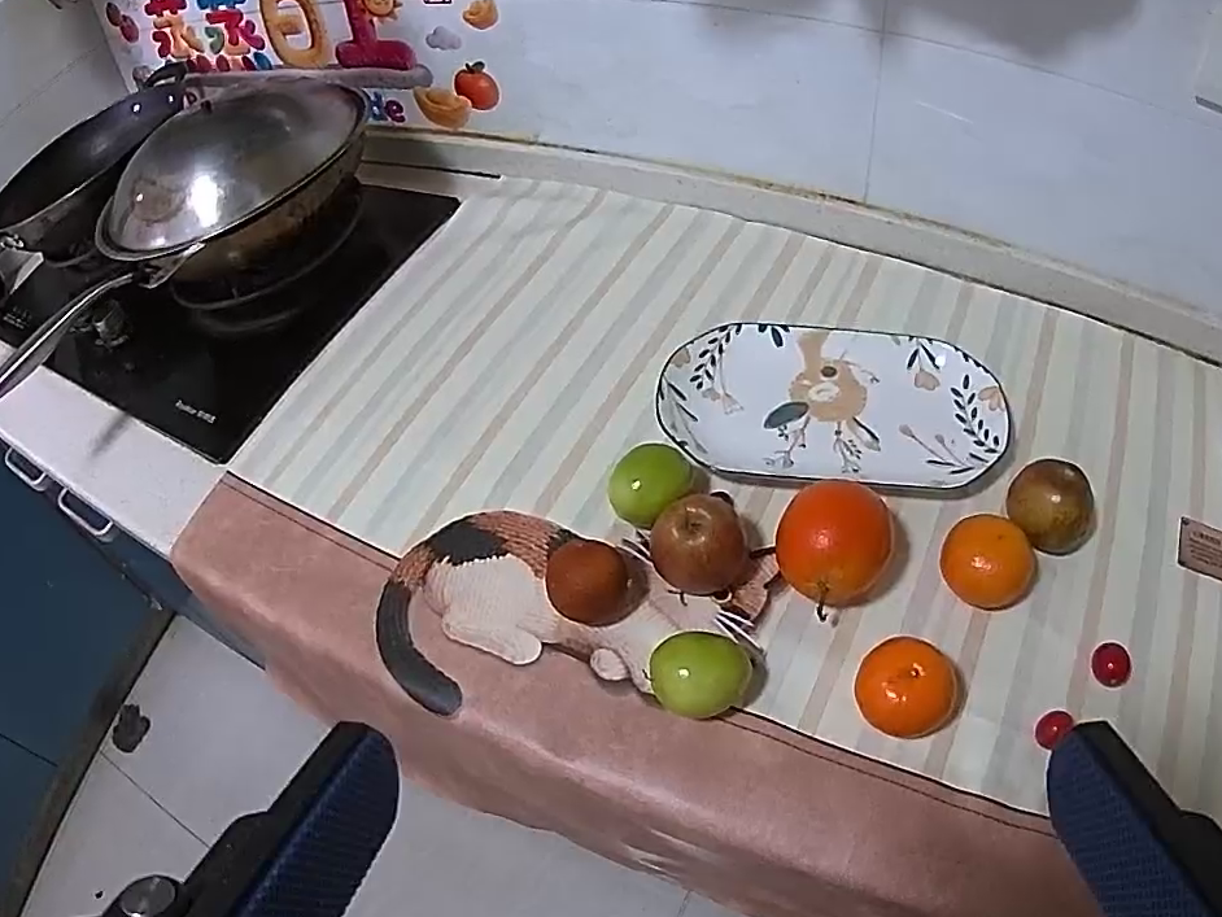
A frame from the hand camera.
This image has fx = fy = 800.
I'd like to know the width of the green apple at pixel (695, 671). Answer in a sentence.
A grasp on the green apple at pixel (695, 671) requires a jaw opening of about 61 millimetres.

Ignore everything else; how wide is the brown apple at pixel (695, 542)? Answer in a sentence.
To fit around the brown apple at pixel (695, 542), the fingers should spread 61 millimetres.

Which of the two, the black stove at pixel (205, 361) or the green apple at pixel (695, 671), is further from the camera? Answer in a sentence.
Between the green apple at pixel (695, 671) and the black stove at pixel (205, 361), the one that lies farther from the camera is the black stove.

